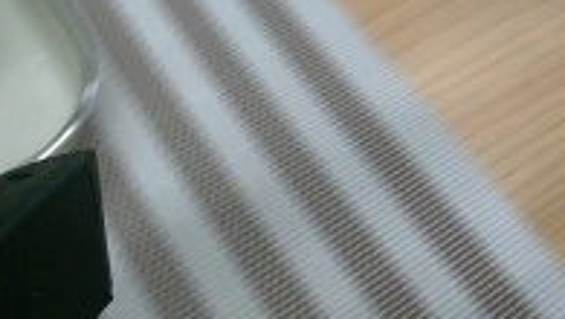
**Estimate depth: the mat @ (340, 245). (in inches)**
6.5 inches

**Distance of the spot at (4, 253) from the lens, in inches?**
2.7 inches

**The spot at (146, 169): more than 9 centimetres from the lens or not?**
yep

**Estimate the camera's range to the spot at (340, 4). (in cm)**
20.6 centimetres

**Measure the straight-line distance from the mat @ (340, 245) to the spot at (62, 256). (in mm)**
97 millimetres

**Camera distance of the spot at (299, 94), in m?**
0.189 metres

